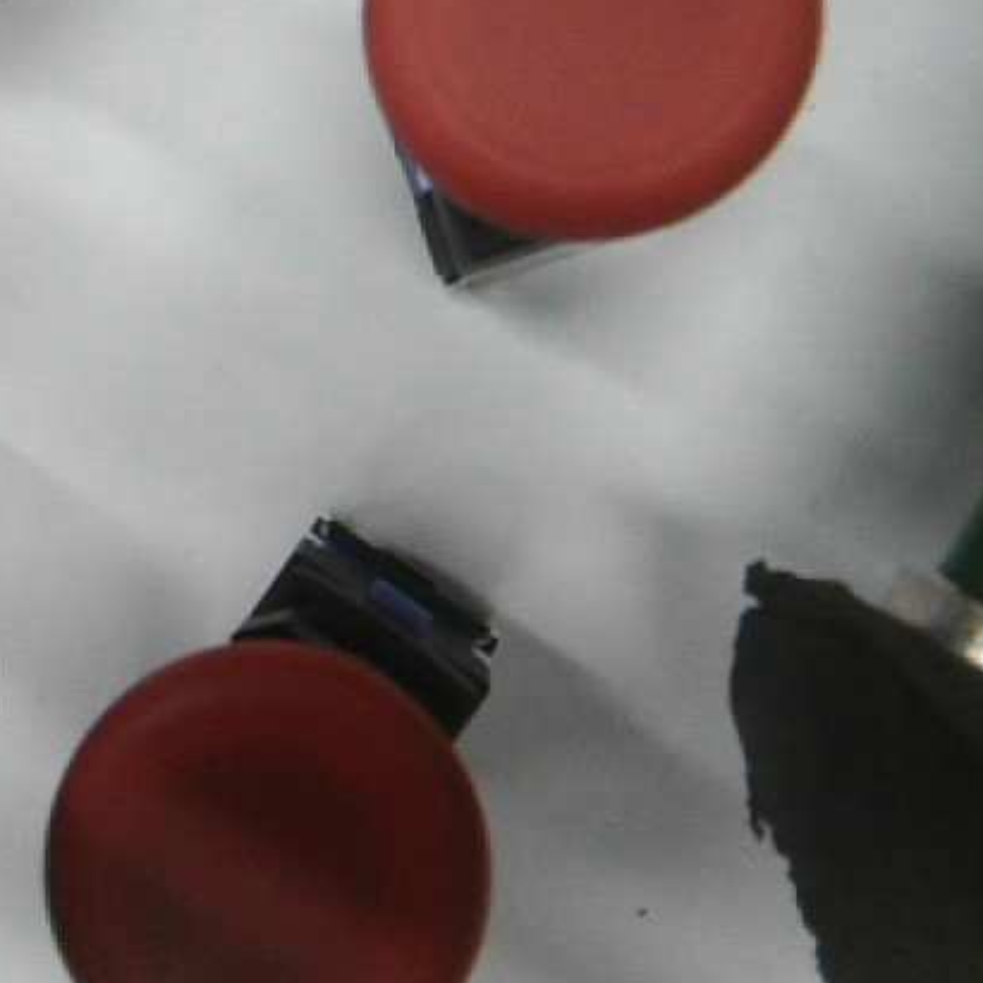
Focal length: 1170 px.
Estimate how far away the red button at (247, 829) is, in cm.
10.2
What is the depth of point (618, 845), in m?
0.170
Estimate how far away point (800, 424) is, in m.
0.168
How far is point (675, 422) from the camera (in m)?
0.169
